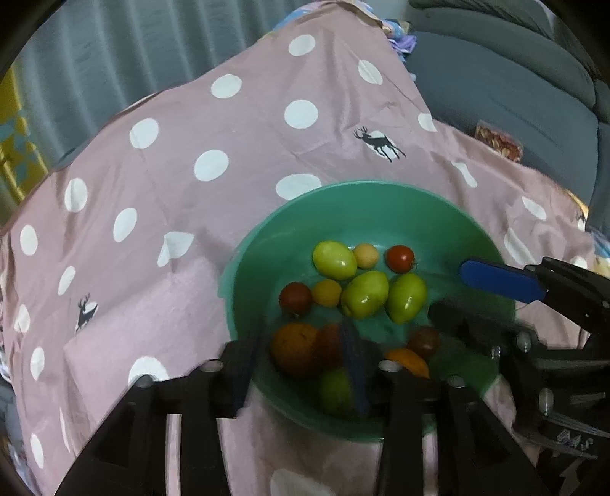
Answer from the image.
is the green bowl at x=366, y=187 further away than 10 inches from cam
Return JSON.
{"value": false}

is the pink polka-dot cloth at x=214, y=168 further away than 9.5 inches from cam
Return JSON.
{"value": true}

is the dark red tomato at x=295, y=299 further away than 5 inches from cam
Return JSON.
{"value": true}

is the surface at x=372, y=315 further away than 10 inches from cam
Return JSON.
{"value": false}

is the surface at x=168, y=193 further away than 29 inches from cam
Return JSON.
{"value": false}

